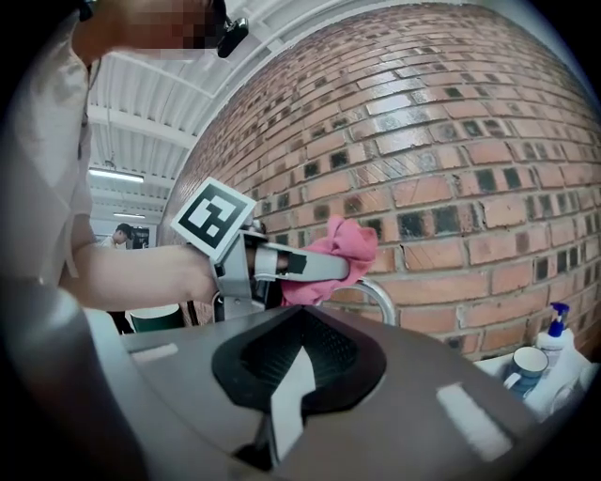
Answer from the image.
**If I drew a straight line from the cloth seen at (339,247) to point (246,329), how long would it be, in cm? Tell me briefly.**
From the cloth seen at (339,247) to point (246,329) it is 12.5 cm.

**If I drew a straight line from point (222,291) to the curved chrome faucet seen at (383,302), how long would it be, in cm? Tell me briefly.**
From point (222,291) to the curved chrome faucet seen at (383,302) it is 20.3 cm.

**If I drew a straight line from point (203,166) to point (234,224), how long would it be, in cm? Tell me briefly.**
From point (203,166) to point (234,224) it is 124.6 cm.

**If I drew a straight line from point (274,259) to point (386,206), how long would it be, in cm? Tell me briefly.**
From point (274,259) to point (386,206) it is 24.0 cm.

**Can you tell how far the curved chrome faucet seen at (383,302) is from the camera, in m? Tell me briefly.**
Along the camera's viewing axis, the curved chrome faucet seen at (383,302) is 0.176 m out.

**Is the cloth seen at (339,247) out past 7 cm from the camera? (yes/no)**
yes

